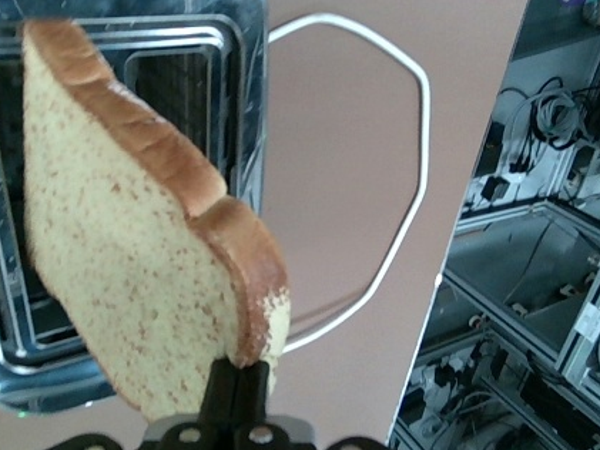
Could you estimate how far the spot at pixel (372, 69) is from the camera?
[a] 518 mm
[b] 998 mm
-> a
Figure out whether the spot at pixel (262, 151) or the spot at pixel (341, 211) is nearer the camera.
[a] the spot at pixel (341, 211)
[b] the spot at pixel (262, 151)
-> b
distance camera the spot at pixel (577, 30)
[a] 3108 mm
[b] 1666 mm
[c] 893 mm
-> b
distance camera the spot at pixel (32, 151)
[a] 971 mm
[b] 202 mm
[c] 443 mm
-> b
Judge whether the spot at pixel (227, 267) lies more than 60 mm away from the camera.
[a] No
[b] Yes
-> b
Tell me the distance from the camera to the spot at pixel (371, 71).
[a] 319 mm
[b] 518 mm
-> b
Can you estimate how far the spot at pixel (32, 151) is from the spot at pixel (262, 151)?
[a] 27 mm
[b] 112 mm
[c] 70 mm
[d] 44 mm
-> b
